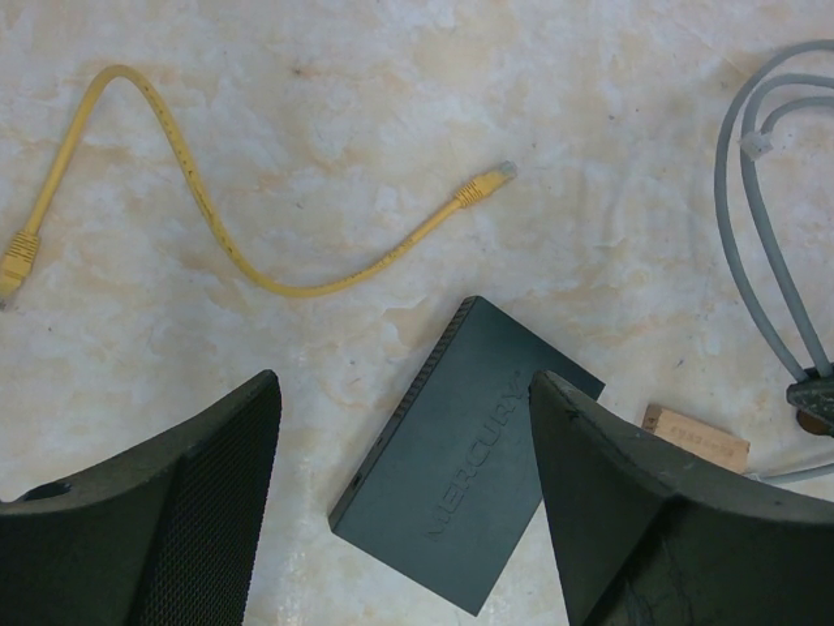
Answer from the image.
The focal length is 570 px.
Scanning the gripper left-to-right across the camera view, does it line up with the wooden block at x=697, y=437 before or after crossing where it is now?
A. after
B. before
A
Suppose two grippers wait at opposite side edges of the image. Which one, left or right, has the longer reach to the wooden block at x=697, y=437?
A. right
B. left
B
